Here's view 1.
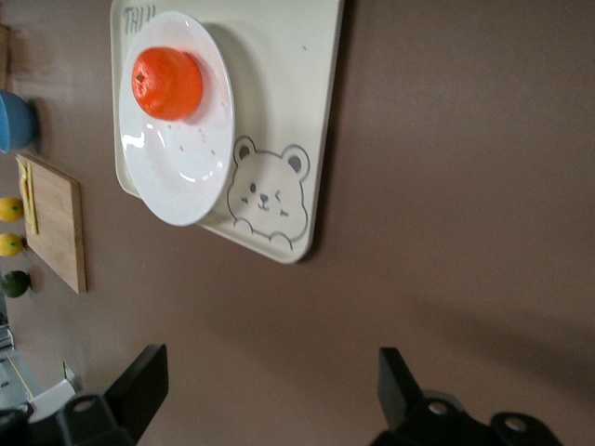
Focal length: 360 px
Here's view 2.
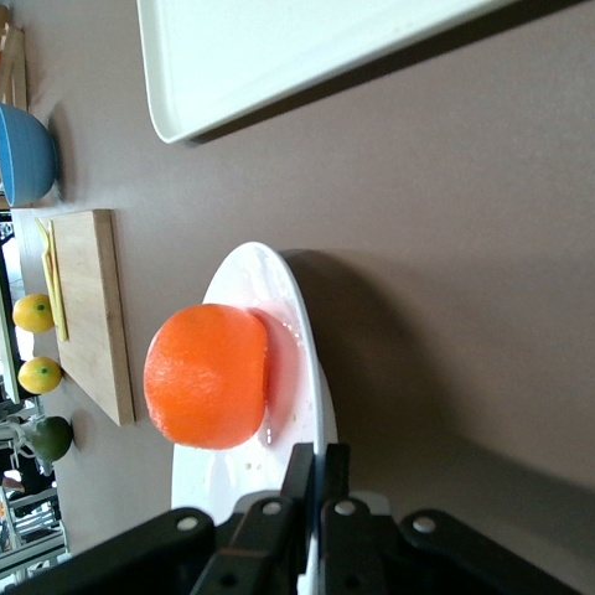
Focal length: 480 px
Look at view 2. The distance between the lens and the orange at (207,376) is 21 centimeters.
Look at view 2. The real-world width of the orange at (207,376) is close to 6 centimeters.
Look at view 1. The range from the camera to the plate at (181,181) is 45 centimeters.
